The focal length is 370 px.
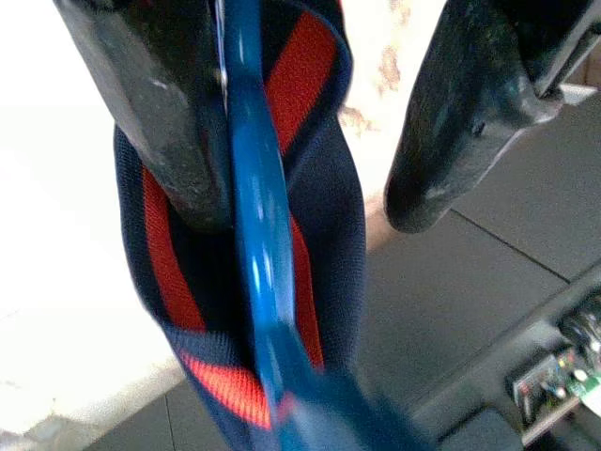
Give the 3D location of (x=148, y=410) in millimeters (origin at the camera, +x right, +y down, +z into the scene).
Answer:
(-338, 401, 823)

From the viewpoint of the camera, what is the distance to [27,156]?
2.285ft

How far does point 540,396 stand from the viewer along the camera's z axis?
73.6 centimetres

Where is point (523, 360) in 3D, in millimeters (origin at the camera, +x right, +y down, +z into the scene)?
(406, 238, 674)

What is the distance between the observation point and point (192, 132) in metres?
0.061

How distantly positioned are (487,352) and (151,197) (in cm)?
67.3

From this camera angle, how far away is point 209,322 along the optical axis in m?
0.085

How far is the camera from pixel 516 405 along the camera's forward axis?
0.721 meters

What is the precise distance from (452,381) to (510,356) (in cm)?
12.7

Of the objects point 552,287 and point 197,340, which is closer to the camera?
point 197,340

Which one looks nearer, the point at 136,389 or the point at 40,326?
the point at 40,326

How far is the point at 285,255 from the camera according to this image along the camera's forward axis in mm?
75

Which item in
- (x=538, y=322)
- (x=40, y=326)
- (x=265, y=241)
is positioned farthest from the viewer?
(x=40, y=326)

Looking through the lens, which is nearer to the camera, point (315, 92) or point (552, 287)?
point (315, 92)

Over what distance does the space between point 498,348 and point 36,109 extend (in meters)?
0.906

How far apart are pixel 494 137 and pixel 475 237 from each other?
2.583ft

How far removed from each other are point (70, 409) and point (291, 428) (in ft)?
4.117

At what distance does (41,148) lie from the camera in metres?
0.700

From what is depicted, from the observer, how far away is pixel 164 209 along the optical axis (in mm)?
87

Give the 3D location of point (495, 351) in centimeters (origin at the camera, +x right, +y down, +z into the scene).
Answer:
(32.7, 20.5, 62.2)

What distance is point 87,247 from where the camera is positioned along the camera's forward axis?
0.832m

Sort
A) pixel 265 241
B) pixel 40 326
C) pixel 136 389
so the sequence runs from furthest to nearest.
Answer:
pixel 136 389, pixel 40 326, pixel 265 241

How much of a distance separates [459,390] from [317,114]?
26.45 inches
